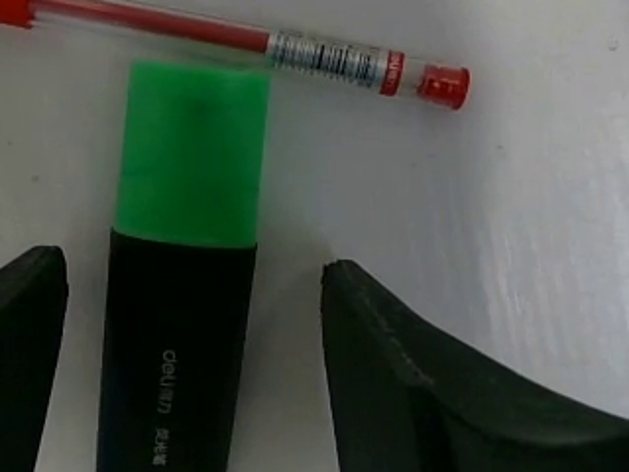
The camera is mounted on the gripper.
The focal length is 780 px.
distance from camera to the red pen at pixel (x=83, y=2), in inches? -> 5.6 inches.
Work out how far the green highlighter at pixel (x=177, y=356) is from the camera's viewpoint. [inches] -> 5.6 inches.
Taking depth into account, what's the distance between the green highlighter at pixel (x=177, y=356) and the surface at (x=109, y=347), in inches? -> 0.6 inches.
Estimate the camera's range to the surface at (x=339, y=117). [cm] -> 15.0 centimetres.
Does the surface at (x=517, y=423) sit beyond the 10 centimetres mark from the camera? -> No.
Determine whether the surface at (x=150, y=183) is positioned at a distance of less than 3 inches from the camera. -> No.
